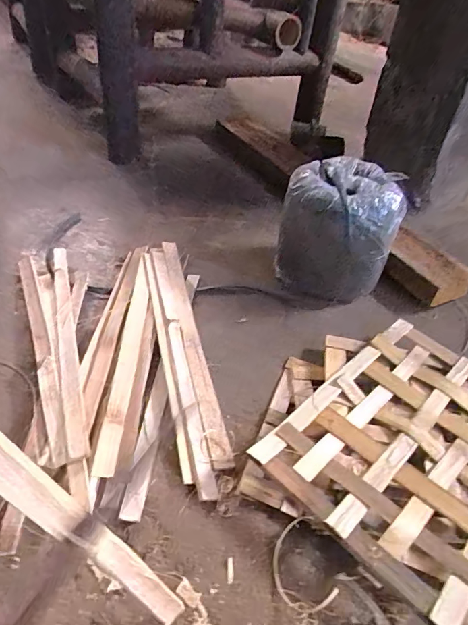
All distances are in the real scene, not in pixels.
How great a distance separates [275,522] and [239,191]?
0.702m

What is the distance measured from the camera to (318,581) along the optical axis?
416 millimetres

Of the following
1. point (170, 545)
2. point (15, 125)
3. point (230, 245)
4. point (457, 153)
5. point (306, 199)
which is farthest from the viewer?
point (15, 125)

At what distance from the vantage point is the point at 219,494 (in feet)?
1.531

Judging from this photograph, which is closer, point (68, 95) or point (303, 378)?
point (303, 378)

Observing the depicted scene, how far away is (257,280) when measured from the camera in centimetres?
75.0

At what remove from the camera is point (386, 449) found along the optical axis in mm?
483

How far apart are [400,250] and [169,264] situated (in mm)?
414

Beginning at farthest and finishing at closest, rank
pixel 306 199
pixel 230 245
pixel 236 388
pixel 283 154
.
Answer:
pixel 283 154 → pixel 230 245 → pixel 306 199 → pixel 236 388

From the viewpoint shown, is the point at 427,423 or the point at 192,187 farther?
the point at 192,187

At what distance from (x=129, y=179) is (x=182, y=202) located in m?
0.175

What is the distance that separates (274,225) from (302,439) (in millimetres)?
506

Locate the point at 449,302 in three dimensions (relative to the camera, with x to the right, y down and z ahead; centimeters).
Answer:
(37.2, -1.7, 74.5)

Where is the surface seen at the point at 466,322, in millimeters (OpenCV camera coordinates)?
(391, 16, 727)

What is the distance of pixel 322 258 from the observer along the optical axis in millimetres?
682

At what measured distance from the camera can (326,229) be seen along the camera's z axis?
0.660 m

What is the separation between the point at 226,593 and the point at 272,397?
0.234m

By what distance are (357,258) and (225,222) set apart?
344mm

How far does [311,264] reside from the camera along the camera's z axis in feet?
2.275

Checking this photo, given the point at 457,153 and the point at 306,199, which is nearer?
the point at 306,199

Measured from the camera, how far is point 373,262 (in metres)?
0.666

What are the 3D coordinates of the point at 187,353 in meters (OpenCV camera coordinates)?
(-0.064, 0.056, 0.595)

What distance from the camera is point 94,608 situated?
0.386 meters
